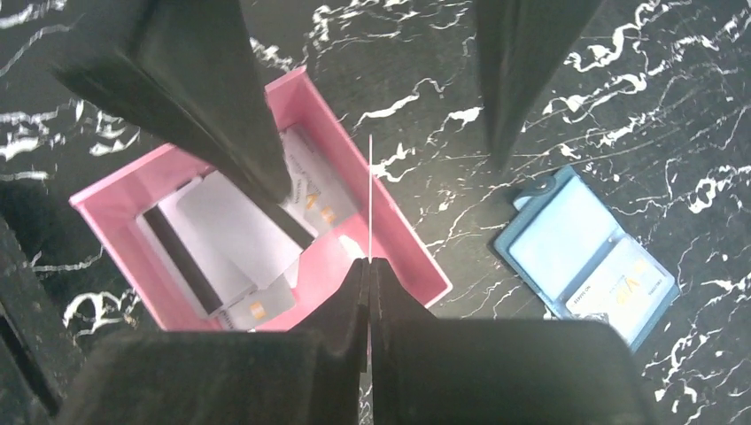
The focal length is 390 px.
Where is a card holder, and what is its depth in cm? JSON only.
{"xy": [587, 269], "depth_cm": 32.6}
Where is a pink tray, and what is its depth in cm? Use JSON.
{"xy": [113, 201], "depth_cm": 22.8}
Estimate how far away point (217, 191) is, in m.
0.273
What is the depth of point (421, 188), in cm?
31.9
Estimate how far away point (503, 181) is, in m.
0.333
